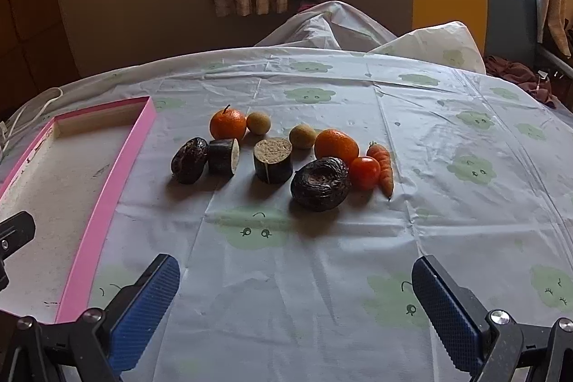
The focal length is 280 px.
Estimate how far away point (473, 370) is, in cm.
5.1
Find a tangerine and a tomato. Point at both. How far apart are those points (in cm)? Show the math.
Tangerine: at (331, 143), depth ~ 23.6 cm
Tomato: at (364, 171), depth ~ 22.2 cm
Gap across the image ~ 3.5 cm
Depth gap = 23.6 - 22.2 = 1.4 cm
Distance = sqrt(gap across the image**2 + depth gap**2) = sqrt(3.5**2 + 1.4**2) = 3.8 cm
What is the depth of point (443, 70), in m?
0.437
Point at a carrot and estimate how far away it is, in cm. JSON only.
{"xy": [376, 151], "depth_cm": 24.8}
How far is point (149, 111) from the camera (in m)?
0.310
